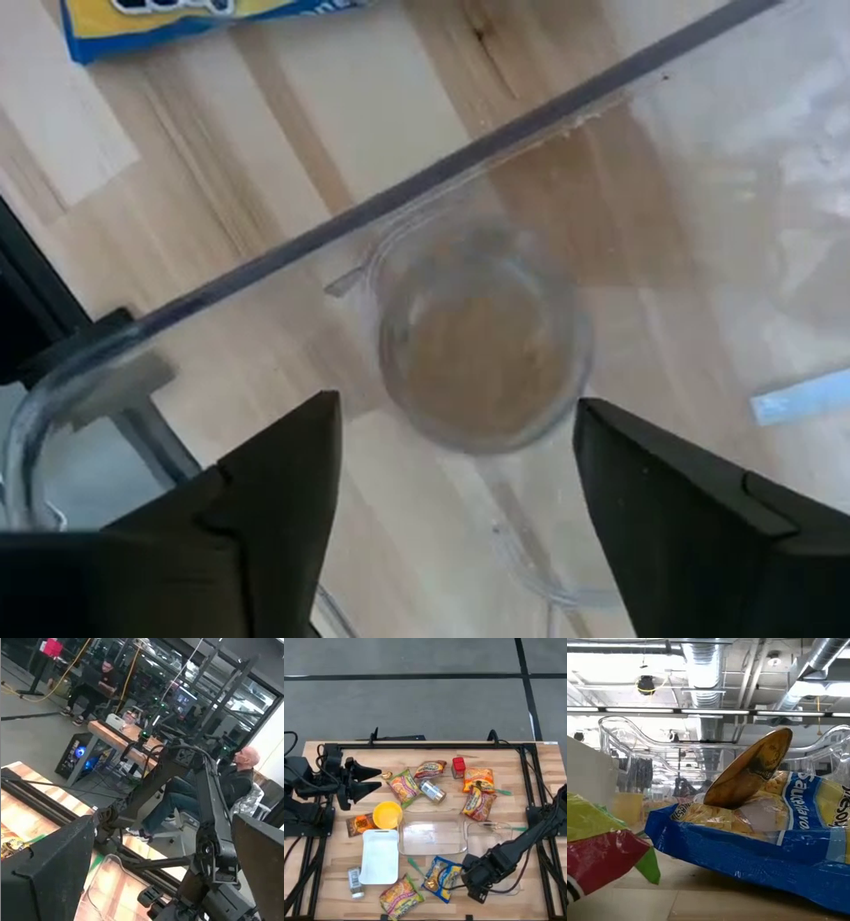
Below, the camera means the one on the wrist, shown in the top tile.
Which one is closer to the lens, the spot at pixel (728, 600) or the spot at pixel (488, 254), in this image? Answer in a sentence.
Out of the spot at pixel (728, 600) and the spot at pixel (488, 254), closest to the camera is the spot at pixel (728, 600).
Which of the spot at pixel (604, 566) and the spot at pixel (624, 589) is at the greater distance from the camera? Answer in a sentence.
Of the pair the spot at pixel (604, 566) and the spot at pixel (624, 589), the one farther out is the spot at pixel (604, 566).
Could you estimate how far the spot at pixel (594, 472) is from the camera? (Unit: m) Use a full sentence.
The distance from the camera to the spot at pixel (594, 472) comes out to 0.097 m.
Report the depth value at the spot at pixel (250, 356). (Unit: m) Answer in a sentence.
The distance from the camera to the spot at pixel (250, 356) is 0.185 m.
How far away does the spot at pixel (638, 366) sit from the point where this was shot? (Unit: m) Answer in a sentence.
The camera sees the spot at pixel (638, 366) at a depth of 0.162 m.
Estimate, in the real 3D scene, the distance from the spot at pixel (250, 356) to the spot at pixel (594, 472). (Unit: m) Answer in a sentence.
The spot at pixel (594, 472) lies at a distance from the spot at pixel (250, 356) of about 0.123 m.
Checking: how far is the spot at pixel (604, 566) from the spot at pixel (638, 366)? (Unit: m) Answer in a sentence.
The real-world distance between the spot at pixel (604, 566) and the spot at pixel (638, 366) is approximately 0.075 m.
